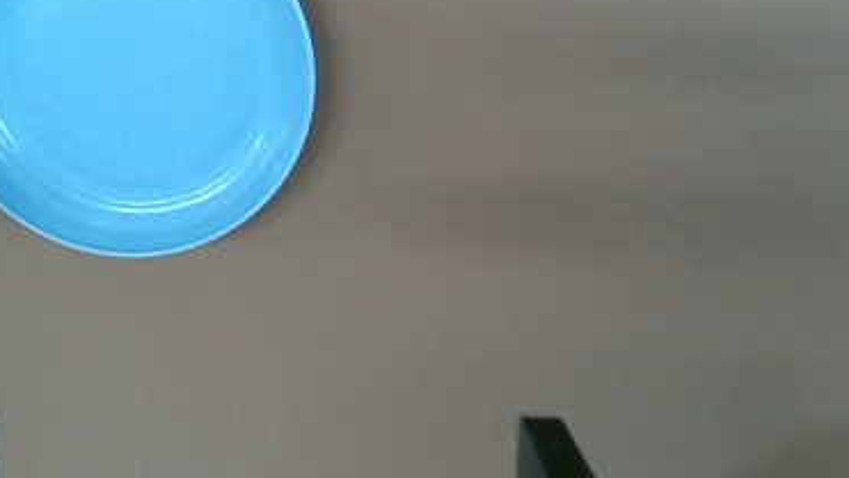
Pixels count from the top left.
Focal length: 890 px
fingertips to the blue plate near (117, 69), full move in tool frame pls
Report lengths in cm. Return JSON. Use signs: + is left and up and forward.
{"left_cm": 9.5, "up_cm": 4.8, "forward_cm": 31.1}
